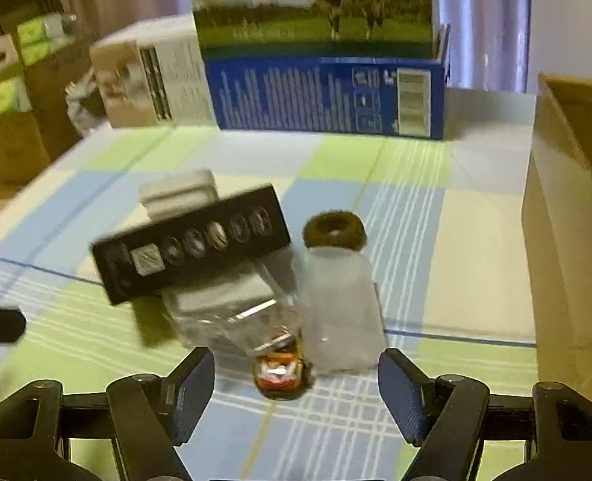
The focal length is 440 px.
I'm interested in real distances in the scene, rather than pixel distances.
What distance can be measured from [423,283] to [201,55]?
14.98 inches

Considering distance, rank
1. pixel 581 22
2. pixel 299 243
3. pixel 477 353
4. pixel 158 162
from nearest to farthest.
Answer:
pixel 477 353, pixel 299 243, pixel 158 162, pixel 581 22

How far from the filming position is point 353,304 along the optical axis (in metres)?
0.280

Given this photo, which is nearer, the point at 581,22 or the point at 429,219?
the point at 429,219

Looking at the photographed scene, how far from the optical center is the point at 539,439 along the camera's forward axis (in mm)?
64

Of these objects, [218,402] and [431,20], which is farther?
[431,20]

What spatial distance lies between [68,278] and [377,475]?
30.4 centimetres

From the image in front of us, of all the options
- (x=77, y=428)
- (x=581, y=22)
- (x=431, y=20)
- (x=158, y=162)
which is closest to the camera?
(x=77, y=428)

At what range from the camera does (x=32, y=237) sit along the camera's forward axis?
425 millimetres

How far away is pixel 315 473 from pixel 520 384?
0.425ft

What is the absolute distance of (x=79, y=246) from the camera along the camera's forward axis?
40.1 cm

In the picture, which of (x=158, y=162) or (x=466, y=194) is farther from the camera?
(x=158, y=162)

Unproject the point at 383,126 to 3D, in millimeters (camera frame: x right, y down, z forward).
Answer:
(97, -126, 486)

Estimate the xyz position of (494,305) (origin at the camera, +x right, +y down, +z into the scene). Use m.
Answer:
(0.135, 0.044, 0.285)

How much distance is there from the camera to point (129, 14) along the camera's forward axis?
1.541m

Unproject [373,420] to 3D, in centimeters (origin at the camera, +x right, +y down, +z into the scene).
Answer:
(4.2, 9.8, 23.2)

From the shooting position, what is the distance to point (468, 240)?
34.1 centimetres

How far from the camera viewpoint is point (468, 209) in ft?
1.221

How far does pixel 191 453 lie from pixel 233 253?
127mm

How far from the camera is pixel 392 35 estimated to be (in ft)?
1.395

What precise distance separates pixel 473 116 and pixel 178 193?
1.220ft

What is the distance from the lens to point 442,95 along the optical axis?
0.441 metres

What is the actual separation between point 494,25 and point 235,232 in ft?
4.211
